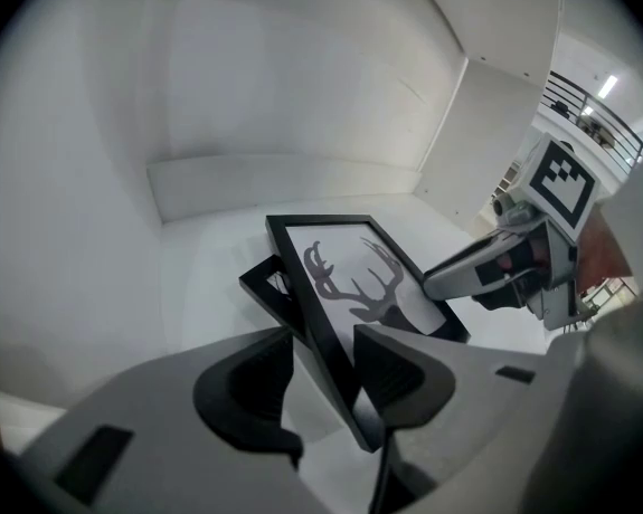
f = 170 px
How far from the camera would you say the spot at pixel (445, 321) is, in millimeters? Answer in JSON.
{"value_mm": 142}

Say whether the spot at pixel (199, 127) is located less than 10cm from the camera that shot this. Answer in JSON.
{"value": false}

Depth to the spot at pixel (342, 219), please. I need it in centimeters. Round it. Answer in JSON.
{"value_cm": 20}

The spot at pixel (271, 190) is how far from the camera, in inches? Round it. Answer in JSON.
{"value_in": 10}

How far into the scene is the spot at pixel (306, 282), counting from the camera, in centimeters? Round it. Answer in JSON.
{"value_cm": 13}

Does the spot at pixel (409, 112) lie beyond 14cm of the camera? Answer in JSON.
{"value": true}

